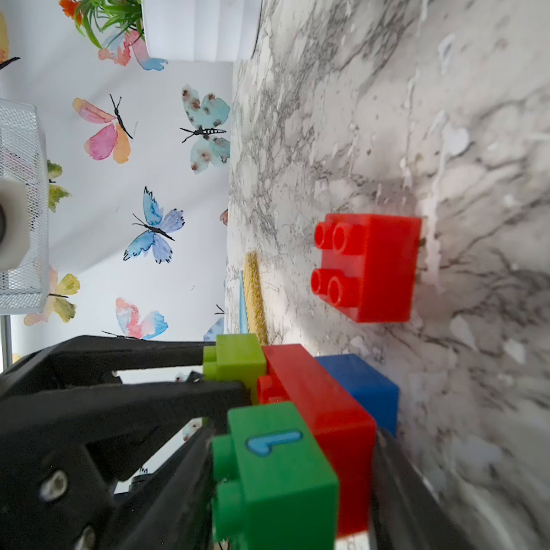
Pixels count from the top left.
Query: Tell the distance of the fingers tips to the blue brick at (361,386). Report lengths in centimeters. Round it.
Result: 3cm
